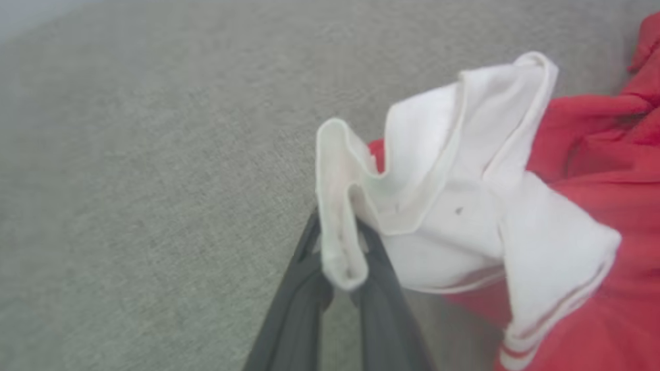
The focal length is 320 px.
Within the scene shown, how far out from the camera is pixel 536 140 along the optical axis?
140 millimetres

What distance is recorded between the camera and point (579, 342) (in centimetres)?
11.2

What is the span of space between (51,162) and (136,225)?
7.0cm

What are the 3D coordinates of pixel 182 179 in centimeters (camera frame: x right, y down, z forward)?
(-7.7, -0.3, 17.4)

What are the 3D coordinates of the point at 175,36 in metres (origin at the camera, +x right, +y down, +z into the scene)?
(-0.103, -0.099, 0.221)

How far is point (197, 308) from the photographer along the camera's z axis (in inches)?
5.83

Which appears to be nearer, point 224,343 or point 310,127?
point 224,343

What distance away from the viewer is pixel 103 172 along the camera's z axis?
179 millimetres

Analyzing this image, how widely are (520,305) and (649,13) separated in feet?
0.918

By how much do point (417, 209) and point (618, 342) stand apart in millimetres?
107

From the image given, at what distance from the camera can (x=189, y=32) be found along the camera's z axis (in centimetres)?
22.1

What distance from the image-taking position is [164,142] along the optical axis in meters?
0.184

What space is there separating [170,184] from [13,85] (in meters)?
0.146

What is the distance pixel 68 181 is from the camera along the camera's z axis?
178 mm

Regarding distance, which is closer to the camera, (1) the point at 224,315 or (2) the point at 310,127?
(1) the point at 224,315

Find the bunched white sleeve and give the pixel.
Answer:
[449, 178]

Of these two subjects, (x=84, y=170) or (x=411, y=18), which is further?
(x=411, y=18)

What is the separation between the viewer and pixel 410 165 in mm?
88
